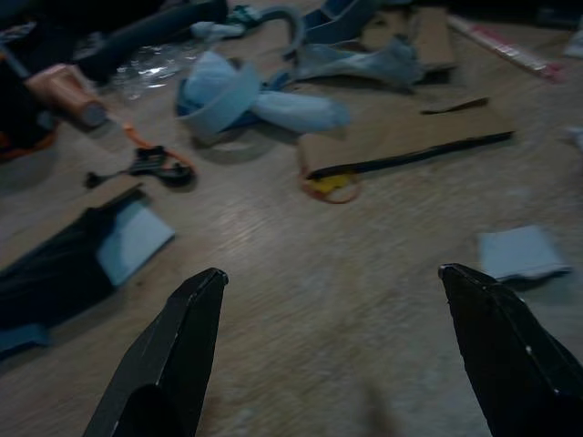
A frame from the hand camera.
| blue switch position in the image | No blue switch visible |
| paper scrap in view | 1 |
| Euclidean the spot at [551, 350]–the spot at [227, 192] | 24.2 cm |
